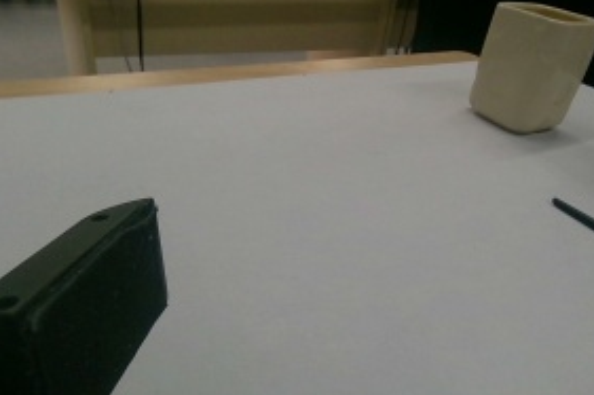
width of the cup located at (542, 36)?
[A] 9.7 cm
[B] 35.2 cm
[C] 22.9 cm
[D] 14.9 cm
A
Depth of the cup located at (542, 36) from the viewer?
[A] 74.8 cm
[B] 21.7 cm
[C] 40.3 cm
C
